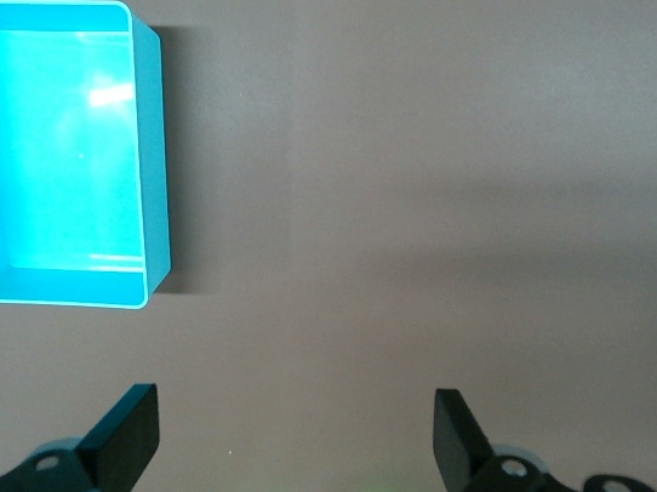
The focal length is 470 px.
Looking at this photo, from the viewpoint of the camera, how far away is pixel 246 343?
2.110 feet

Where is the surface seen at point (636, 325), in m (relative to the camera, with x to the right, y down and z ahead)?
(0.409, 0.105, 0.622)

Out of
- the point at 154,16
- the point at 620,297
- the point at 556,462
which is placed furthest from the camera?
the point at 556,462

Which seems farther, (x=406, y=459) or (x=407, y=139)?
(x=406, y=459)

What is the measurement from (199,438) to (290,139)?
17.46 inches

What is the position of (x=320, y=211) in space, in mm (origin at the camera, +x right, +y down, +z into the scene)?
(-10, -44, 598)

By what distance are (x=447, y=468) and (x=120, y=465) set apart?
0.09 metres

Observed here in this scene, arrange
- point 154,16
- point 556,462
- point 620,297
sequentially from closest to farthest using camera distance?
point 154,16 < point 620,297 < point 556,462

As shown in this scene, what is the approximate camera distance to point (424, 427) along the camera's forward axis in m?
0.67

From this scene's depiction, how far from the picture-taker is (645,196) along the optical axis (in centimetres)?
58.2

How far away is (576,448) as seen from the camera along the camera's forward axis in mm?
668

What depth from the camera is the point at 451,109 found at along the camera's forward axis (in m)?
0.56

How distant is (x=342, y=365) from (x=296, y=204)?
230 mm

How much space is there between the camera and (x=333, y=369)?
649 mm

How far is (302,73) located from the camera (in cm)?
55.9

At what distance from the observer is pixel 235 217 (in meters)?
0.60

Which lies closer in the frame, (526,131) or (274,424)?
(526,131)

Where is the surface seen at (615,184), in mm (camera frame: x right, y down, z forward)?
(356, -76, 580)

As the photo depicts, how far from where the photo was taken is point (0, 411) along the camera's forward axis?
67.8 centimetres

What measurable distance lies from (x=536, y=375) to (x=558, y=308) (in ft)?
0.32

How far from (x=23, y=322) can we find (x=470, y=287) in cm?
61.1

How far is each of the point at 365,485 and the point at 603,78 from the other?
2.065ft

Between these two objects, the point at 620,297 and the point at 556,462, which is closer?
the point at 620,297
